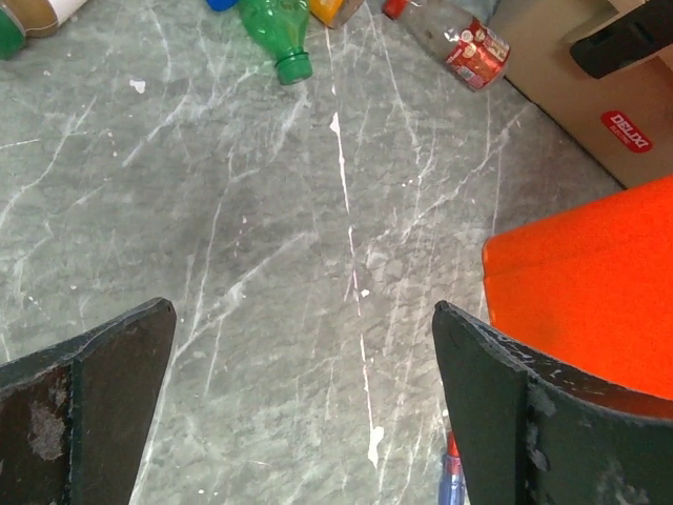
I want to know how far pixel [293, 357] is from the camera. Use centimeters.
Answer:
37.9 centimeters
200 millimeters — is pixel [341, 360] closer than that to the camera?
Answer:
no
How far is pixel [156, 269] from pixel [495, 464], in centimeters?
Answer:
29.9 centimeters
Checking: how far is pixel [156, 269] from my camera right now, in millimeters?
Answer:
340 millimeters
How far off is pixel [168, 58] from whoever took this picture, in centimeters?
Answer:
37.4 centimeters
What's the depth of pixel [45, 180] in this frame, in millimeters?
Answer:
315 millimeters
